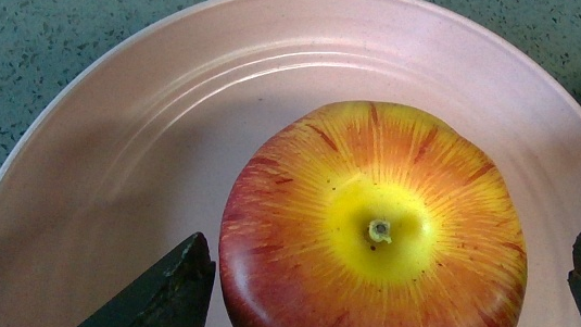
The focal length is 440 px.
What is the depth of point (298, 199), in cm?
8.5
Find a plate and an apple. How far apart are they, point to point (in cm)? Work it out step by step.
Plate: at (129, 163), depth ≈ 14.0 cm
Apple: at (373, 250), depth ≈ 8.2 cm
Offset across the image ≈ 7.6 cm
Depth offset = 14.0 - 8.2 = 5.8 cm
Total distance = √(offset across the image² + depth offset²) = √(7.6² + 5.8²) = 9.6 cm
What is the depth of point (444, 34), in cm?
16.2
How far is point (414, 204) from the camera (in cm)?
8.6
